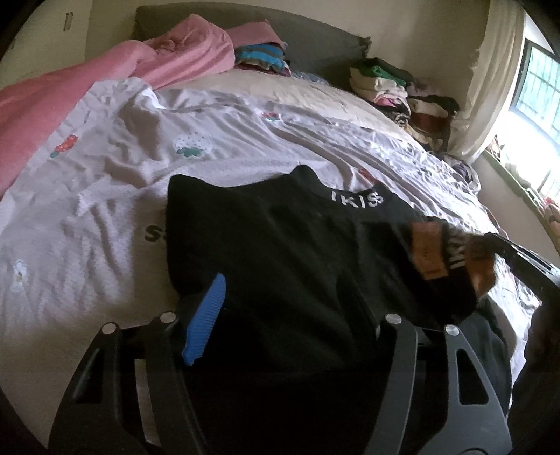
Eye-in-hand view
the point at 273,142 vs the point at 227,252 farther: the point at 273,142
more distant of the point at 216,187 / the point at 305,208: the point at 305,208
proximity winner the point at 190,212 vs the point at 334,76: the point at 190,212
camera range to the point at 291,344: 11.5 cm
